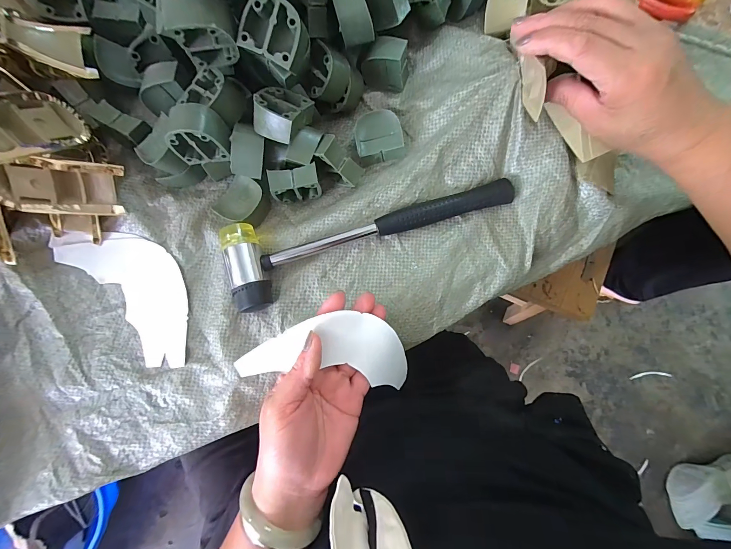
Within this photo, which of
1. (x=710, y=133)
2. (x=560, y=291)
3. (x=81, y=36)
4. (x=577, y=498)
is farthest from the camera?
(x=560, y=291)

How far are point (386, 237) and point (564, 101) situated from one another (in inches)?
7.23

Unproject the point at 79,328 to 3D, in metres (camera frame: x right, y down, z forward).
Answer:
(-0.264, 0.050, 0.295)

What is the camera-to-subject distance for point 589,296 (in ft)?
1.833

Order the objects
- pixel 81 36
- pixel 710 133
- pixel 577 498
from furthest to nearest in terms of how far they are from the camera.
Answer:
1. pixel 81 36
2. pixel 577 498
3. pixel 710 133

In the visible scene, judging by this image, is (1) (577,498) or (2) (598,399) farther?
(2) (598,399)

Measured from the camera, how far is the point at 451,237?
0.995 ft

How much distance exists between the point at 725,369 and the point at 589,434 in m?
0.912

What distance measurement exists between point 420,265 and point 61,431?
1.157 ft

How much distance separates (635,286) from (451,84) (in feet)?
3.108

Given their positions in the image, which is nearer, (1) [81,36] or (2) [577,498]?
(2) [577,498]

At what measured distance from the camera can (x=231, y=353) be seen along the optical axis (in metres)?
0.287

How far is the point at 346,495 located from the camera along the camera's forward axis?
230mm

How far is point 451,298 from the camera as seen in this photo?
30.5 centimetres

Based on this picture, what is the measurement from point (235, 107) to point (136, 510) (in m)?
1.323

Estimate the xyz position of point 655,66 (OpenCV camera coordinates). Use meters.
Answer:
(0.186, -0.133, 0.202)

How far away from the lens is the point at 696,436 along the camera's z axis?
926mm

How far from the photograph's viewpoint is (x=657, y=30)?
0.678ft

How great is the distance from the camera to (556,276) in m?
0.565

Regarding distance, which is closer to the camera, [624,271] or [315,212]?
[315,212]

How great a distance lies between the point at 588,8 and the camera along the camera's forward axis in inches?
8.63

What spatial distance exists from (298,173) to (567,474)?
379 mm

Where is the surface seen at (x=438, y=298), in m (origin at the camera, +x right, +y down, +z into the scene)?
(0.070, 0.023, 0.301)
